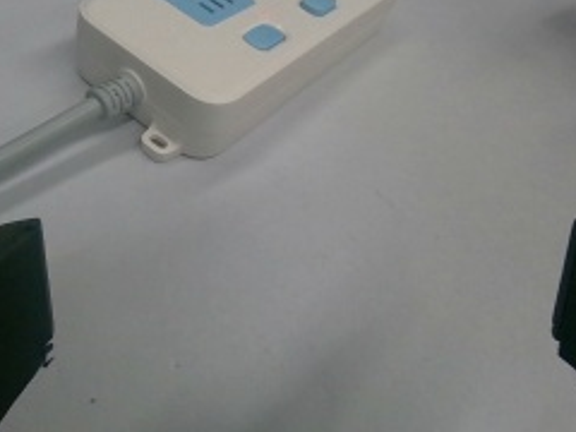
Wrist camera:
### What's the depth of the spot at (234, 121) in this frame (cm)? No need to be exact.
18

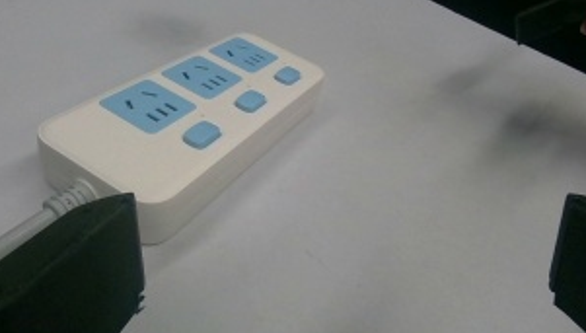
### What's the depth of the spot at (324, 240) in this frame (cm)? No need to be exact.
21

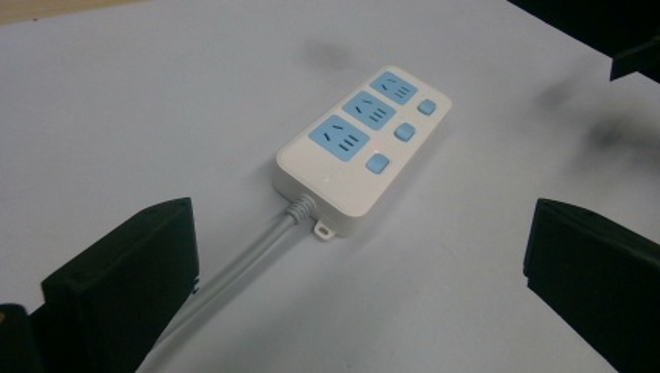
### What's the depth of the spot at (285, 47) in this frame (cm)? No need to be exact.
34

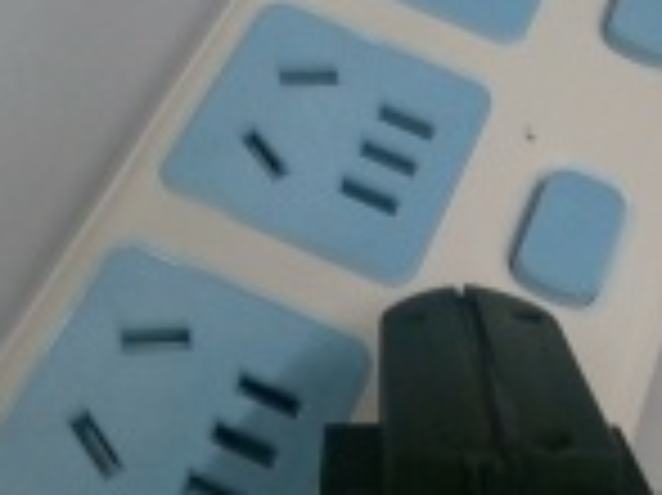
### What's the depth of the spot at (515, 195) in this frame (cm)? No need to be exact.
13

